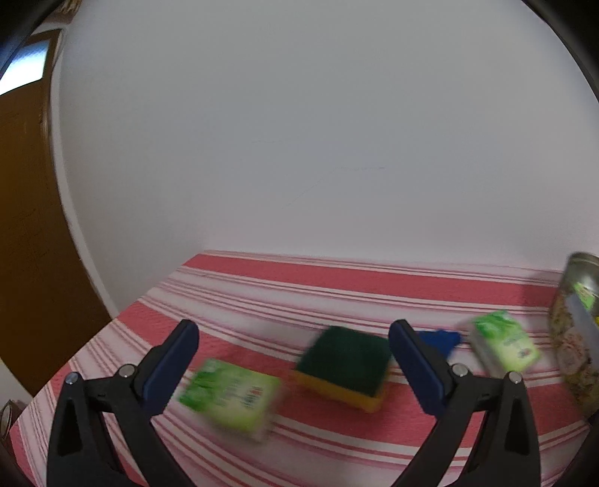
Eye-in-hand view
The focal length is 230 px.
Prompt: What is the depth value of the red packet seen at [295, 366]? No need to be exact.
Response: Not found.

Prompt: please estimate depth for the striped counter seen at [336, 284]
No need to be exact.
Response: 0.39 m.

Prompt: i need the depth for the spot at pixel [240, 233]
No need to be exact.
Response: 0.51 m.

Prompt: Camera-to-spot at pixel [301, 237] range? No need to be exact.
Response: 0.46 m.

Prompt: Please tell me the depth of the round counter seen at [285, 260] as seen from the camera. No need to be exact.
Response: No round counter in this image.

